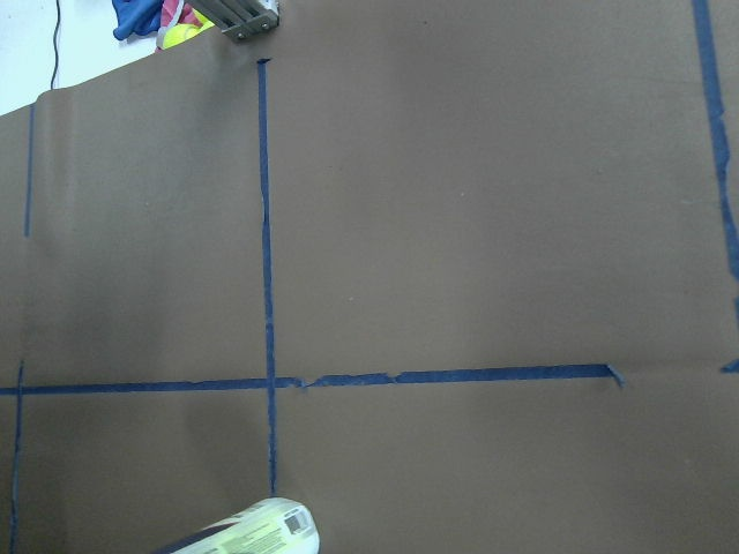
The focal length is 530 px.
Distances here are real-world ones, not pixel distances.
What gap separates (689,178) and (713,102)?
0.058 meters

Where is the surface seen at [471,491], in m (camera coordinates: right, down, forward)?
(0.081, 0.174, 0.429)

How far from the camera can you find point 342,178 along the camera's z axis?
516 mm

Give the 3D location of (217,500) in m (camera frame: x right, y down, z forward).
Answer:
(-0.154, 0.226, 0.536)

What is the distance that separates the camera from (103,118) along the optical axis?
680 millimetres

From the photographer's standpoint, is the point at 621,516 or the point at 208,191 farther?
the point at 208,191

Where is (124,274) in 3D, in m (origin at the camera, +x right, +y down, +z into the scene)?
(-0.292, -0.001, 0.632)

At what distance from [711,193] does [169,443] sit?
0.553 meters

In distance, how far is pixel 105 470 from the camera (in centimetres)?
60.9

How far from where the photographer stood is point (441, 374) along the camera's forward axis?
45.1 centimetres

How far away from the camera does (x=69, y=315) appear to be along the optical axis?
2.189 feet

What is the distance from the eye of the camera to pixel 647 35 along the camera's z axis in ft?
1.345

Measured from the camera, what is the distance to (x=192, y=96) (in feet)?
2.021

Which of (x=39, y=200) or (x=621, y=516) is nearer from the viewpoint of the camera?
(x=621, y=516)

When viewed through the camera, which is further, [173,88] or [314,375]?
[173,88]

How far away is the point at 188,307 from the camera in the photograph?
0.583m

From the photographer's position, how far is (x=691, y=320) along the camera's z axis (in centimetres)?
37.7

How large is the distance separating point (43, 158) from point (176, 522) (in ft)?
1.682

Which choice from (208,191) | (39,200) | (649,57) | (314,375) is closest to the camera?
(649,57)

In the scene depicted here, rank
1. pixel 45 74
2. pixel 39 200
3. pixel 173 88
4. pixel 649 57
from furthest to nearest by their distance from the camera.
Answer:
1. pixel 45 74
2. pixel 39 200
3. pixel 173 88
4. pixel 649 57

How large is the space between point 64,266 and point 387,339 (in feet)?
1.515

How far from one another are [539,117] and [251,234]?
30.2cm

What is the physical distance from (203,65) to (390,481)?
49.3cm
